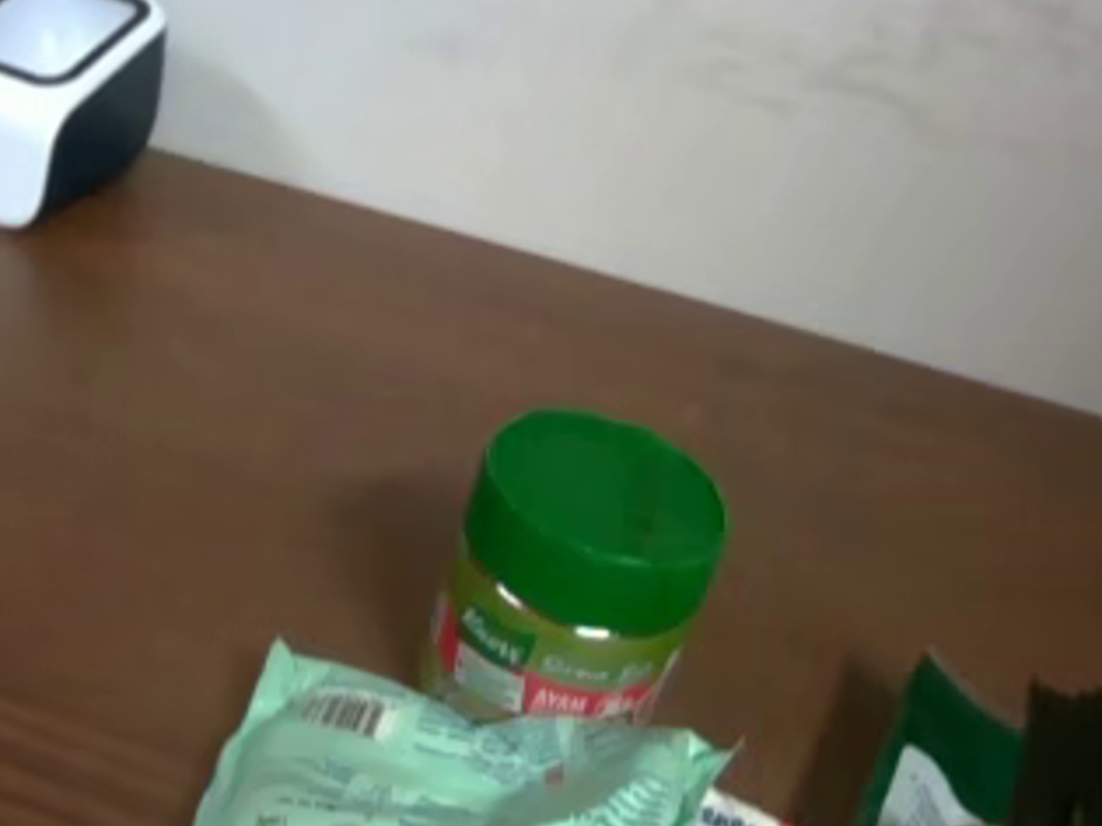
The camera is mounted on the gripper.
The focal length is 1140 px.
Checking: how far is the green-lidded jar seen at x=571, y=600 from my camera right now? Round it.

27 centimetres

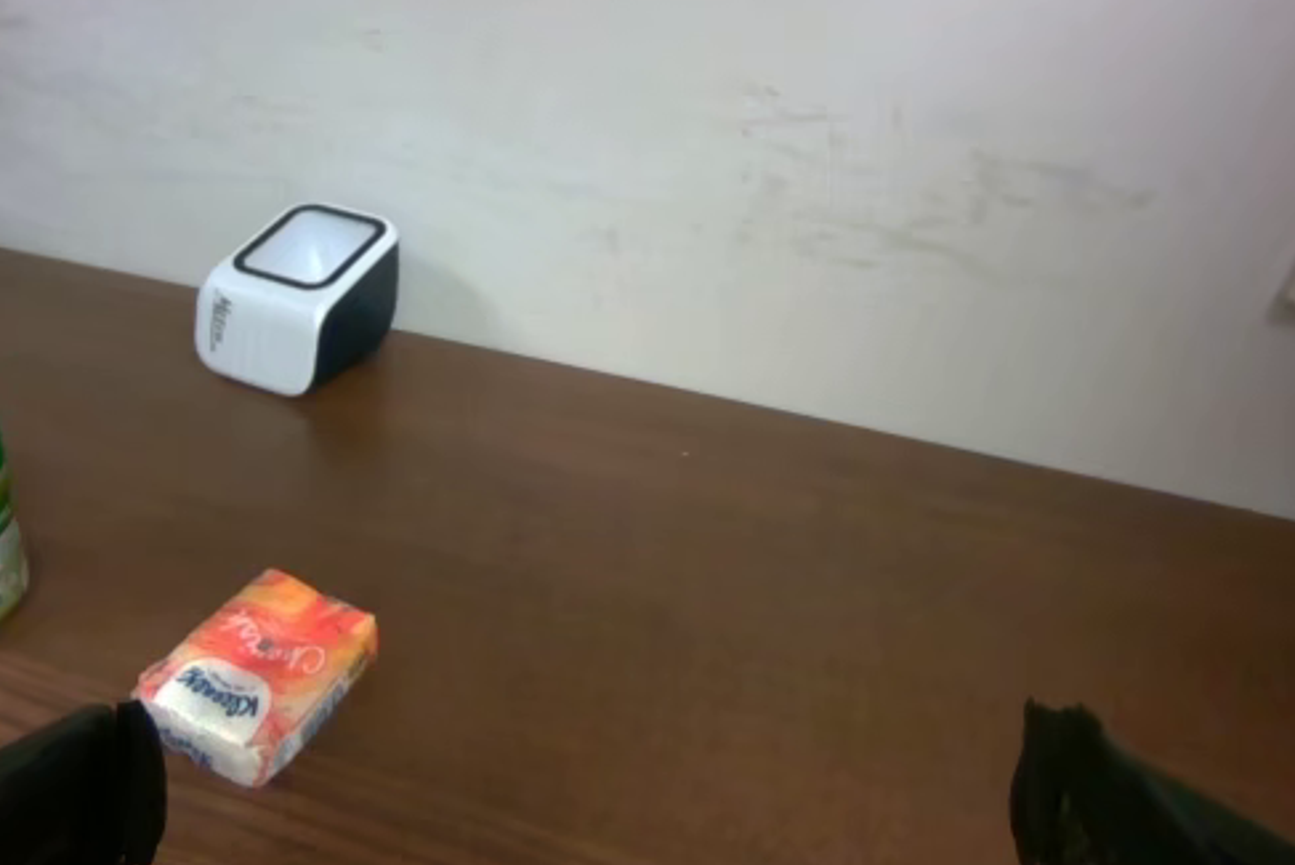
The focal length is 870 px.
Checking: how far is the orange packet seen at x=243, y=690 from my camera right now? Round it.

29 centimetres

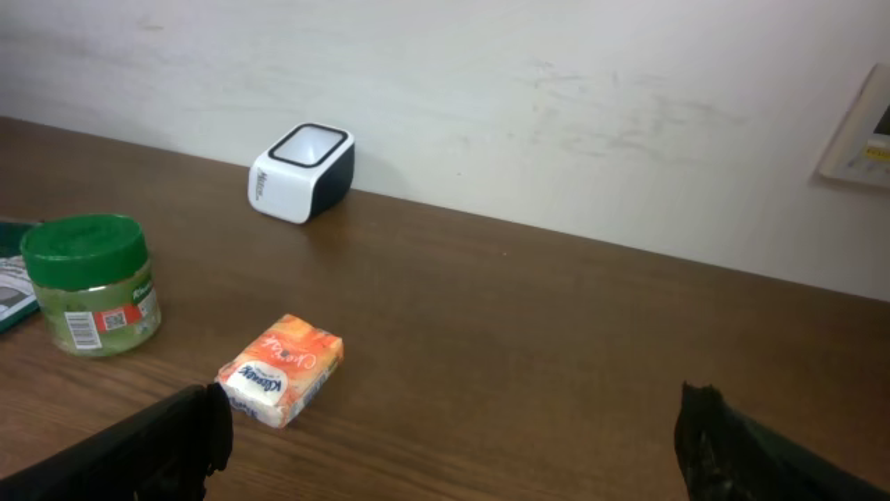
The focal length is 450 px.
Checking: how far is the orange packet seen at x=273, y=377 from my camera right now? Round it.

29 centimetres

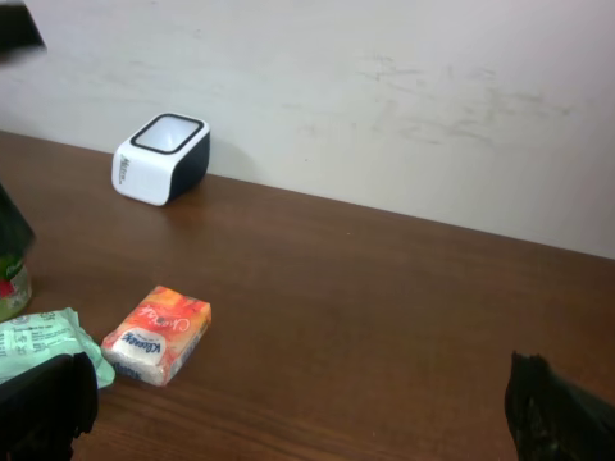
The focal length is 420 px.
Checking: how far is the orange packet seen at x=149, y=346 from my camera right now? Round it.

30 centimetres

